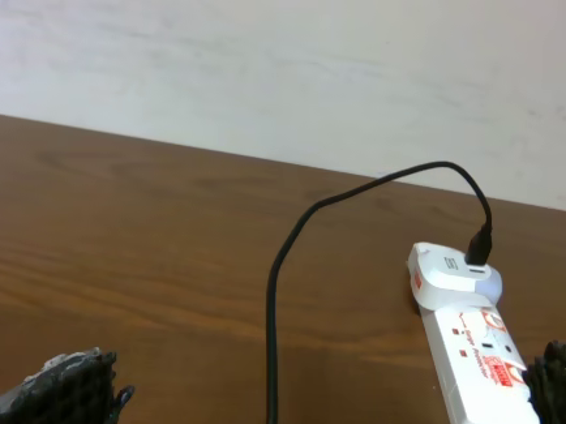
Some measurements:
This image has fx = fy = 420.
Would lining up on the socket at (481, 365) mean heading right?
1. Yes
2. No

1.

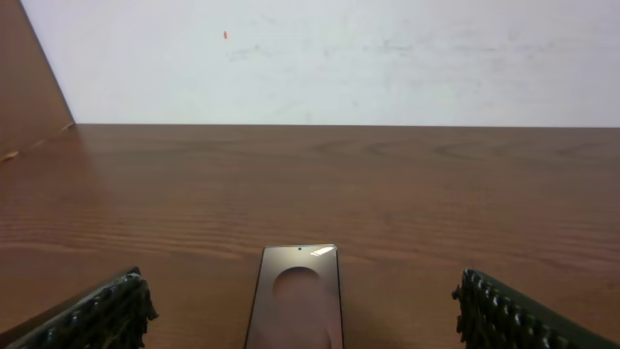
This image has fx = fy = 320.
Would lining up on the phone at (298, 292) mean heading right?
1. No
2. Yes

1.

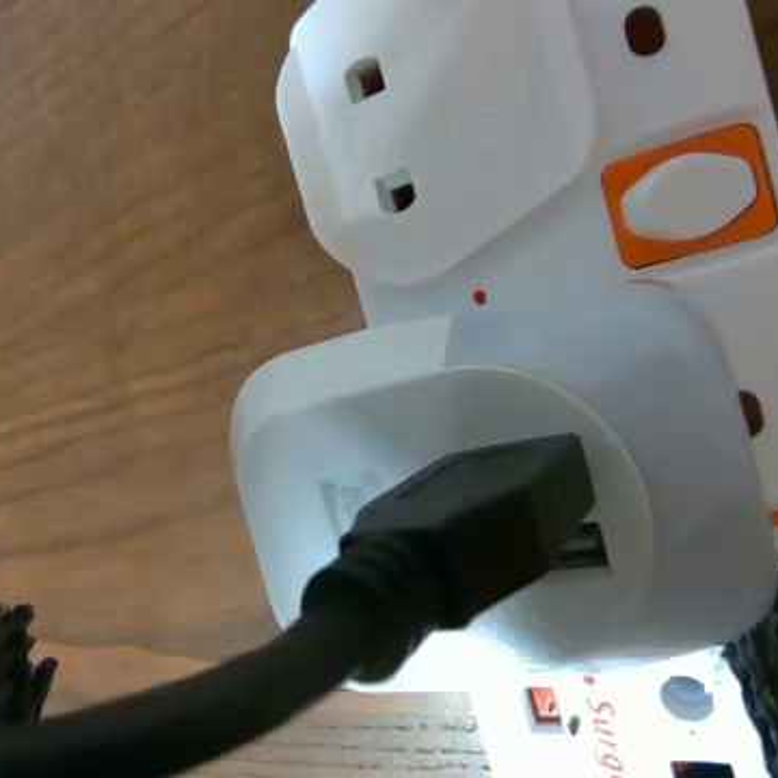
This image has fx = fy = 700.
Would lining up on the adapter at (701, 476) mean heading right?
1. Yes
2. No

1.

